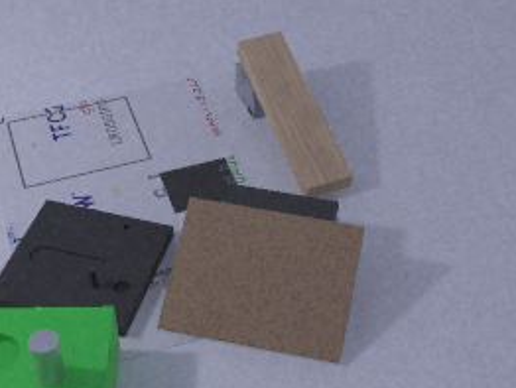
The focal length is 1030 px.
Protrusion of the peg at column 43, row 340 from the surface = 4.3 cm
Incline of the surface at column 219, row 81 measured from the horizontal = 0 deg
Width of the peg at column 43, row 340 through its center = 2.1 cm
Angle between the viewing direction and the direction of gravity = 45 deg
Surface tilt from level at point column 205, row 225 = 27 deg
